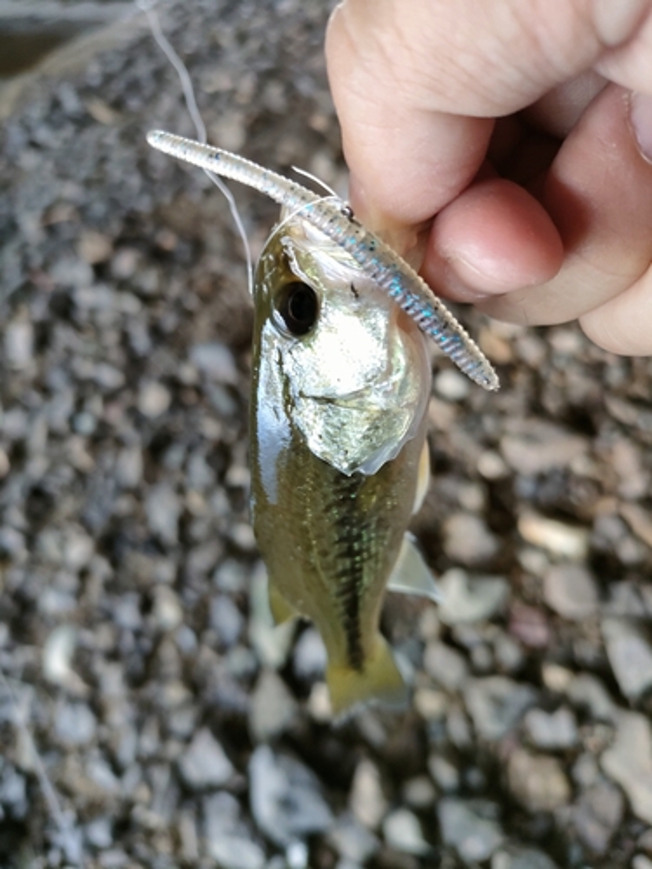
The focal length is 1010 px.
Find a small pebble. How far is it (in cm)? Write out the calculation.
Position in the image: (538, 781)
Edges: (510, 755), (564, 803)
Span in pixels = √((564 - 510)² + (803 - 755)²) = 72 px
True span ≈ 2.0 cm
Distance = focal length × true span / span in pixels = 1010 × 2.0 / 72 = 28.1 cm
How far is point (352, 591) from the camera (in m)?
0.236
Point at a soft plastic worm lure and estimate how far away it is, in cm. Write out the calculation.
Position in the image: (350, 242)
Edges: (155, 131), (496, 374)
Span in pixels = √((496 - 155)² + (374 - 131)²) = 419 px
True span ≈ 7.2 cm
Distance = focal length × true span / span in pixels = 1010 × 7.2 / 419 = 17.4 cm
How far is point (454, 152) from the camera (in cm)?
20.0
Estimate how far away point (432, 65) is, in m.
0.182
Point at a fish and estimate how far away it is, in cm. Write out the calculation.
Position in the image: (338, 424)
Edges: (306, 190), (364, 701)
Span in pixels = √((364 - 306)² + (701 - 190)²) = 514 px
True span ≈ 10.4 cm
Distance = focal length × true span / span in pixels = 1010 × 10.4 / 514 = 20.4 cm
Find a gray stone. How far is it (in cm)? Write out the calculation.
Position in the image: (286, 798)
Edges: (256, 749), (308, 835)
Span in pixels = √((308 - 256)² + (835 - 749)²) = 100 px
True span ≈ 2.8 cm
Distance = focal length × true span / span in pixels = 1010 × 2.8 / 100 = 28.3 cm
